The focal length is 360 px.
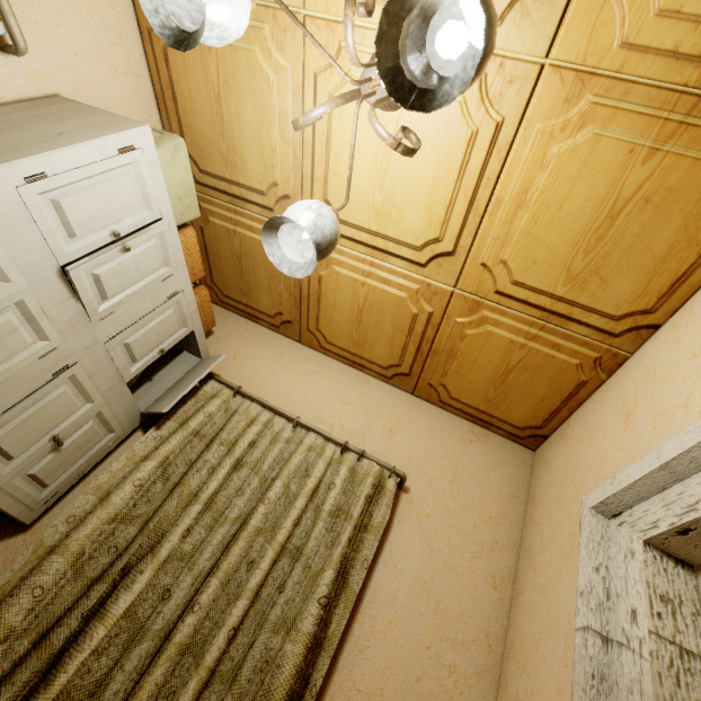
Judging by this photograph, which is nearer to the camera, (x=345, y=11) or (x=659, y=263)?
(x=345, y=11)

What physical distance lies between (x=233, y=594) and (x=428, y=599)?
0.81 m

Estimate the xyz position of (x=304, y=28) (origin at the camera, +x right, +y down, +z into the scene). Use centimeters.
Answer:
(-14, -95, 107)

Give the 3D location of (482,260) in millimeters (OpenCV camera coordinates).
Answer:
(562, -380, 1533)

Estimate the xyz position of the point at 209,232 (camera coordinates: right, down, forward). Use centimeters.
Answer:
(-86, -72, 220)

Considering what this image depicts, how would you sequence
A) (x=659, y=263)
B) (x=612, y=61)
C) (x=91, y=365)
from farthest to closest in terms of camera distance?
(x=91, y=365) → (x=659, y=263) → (x=612, y=61)

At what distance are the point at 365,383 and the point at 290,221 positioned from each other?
54.6 inches

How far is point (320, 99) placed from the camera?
1.43 meters

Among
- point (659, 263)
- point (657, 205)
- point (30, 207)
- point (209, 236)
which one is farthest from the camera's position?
point (209, 236)

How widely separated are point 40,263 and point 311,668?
1652 mm

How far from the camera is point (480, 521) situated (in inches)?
70.6

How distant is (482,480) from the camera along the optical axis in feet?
6.37

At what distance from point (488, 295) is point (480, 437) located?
3.03 feet

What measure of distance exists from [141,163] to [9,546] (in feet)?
5.44

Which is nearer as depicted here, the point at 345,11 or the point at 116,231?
the point at 345,11

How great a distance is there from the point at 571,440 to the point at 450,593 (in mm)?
888

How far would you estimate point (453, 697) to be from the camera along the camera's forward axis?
1.34 meters

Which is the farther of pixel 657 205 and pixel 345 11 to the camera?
pixel 657 205

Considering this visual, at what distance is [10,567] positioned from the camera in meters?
1.38

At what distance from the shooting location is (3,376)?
3.94 ft

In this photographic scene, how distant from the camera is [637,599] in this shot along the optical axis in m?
0.91

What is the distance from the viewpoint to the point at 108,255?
133 cm

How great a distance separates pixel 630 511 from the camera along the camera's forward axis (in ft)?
3.54
